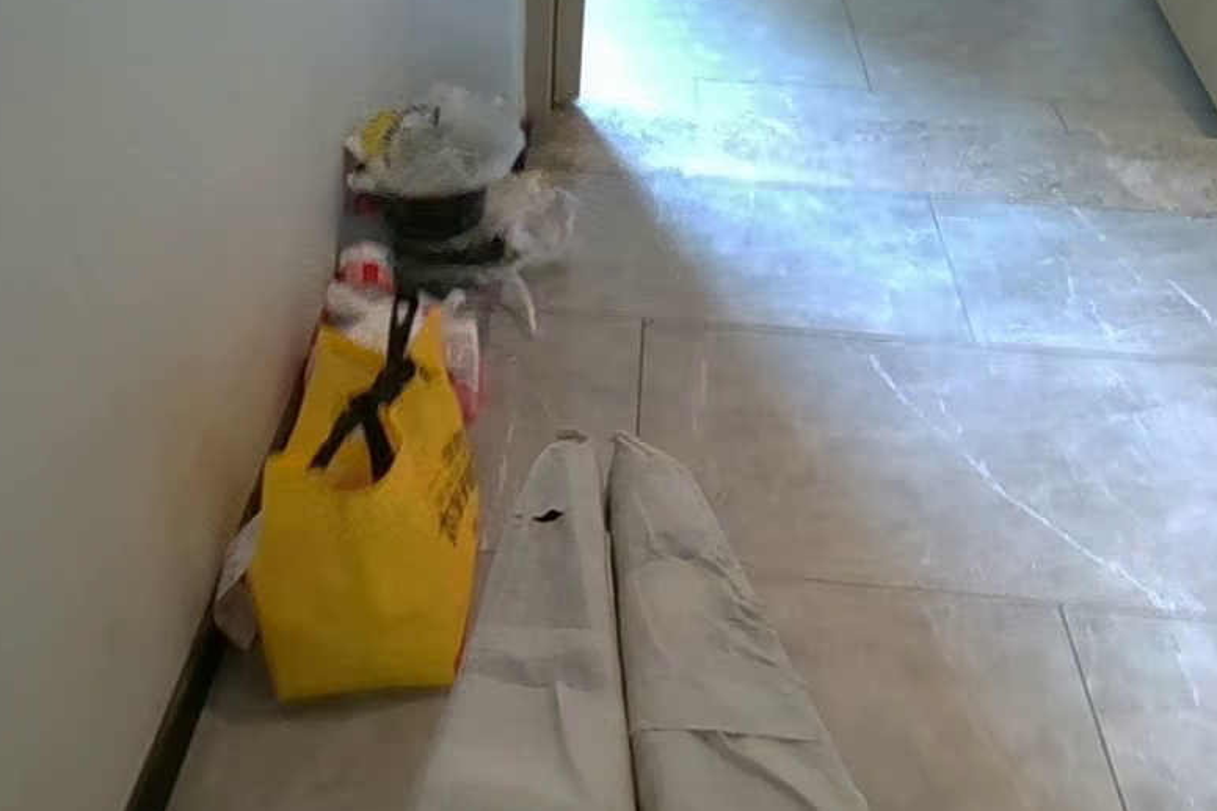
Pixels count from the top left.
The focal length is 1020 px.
the bag at (367, 499) real-world length (mm): 292
the bag at (367, 499) camera depth (mm): 703
